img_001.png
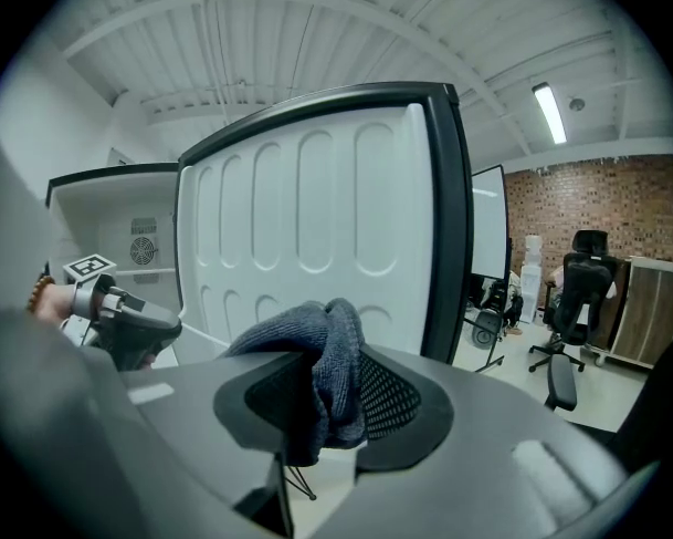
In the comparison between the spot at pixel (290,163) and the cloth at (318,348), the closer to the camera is the cloth at (318,348).
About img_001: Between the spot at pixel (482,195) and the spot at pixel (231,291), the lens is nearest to the spot at pixel (231,291).
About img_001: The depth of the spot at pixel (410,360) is 61 millimeters.
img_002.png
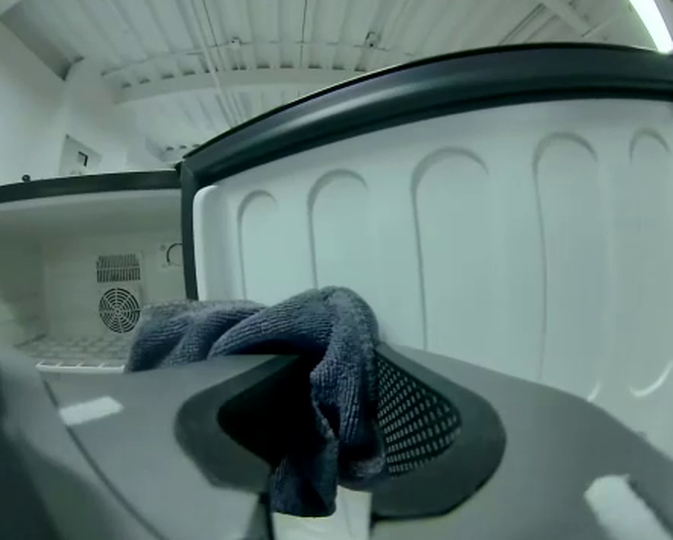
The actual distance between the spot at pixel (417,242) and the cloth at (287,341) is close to 75 millimeters.
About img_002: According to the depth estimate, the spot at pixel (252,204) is 149 millimeters from the camera.
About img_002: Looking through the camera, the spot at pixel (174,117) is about 2172 millimeters away.
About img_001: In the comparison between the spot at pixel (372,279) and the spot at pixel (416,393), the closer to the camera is the spot at pixel (416,393).
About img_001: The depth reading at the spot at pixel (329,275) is 164 millimeters.
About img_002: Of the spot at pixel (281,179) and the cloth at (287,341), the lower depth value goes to the cloth at (287,341).
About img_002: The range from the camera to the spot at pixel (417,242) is 110 millimeters.
